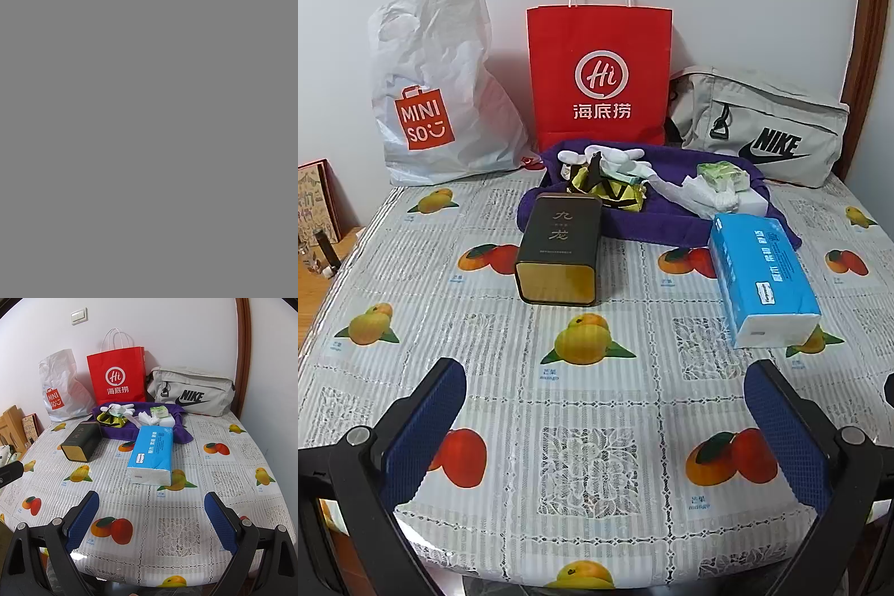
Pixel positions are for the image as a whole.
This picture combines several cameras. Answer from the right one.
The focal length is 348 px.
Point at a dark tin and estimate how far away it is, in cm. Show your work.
Location: (557, 250)
Endpoints: (519, 246), (598, 252)
Size in pixels = √((598 − 519)² + (252 − 246)²) = 79 px
Actual size ≈ 7.8 cm
Distance from the camera = focal length × actual size / size in pixels = 348 × 7.8 / 79 = 34.4 cm
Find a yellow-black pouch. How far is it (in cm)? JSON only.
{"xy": [611, 194], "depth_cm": 47.8}
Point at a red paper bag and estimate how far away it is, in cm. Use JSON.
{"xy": [601, 75], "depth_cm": 49.9}
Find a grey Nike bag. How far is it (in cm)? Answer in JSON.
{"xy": [764, 137], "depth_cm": 52.7}
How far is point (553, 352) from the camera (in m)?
0.32
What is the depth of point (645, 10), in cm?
43.0
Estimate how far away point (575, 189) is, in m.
0.46
